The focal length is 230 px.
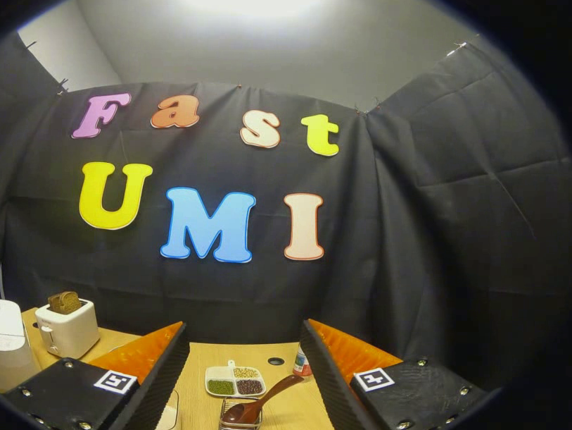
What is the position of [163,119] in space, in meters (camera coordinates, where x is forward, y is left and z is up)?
(0.854, 0.542, 0.523)

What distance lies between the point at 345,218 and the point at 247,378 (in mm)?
817

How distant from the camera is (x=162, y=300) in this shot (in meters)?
0.685

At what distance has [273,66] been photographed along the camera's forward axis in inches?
69.38

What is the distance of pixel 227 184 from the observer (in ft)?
2.892

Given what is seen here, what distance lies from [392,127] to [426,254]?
0.782 meters

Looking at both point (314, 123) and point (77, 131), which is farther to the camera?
point (314, 123)

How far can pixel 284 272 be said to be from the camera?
0.860 metres

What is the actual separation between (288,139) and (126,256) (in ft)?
3.053

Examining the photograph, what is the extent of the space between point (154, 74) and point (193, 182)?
2032mm

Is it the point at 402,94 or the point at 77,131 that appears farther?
the point at 402,94

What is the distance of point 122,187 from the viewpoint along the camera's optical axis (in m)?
0.717

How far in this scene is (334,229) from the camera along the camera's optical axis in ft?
3.217

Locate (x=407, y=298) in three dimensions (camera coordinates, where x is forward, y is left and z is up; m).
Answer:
(0.716, -0.479, -0.339)

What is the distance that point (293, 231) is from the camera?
91.4cm

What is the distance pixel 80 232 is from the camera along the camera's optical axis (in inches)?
23.93

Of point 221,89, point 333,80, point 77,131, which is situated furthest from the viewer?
point 333,80

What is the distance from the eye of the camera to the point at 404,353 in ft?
1.979

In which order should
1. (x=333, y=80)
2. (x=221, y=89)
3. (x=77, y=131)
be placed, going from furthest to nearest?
1. (x=333, y=80)
2. (x=221, y=89)
3. (x=77, y=131)

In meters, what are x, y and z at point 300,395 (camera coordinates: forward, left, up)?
(0.395, -0.068, -0.510)

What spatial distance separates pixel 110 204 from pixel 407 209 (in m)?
1.234

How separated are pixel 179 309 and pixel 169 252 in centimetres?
25.1
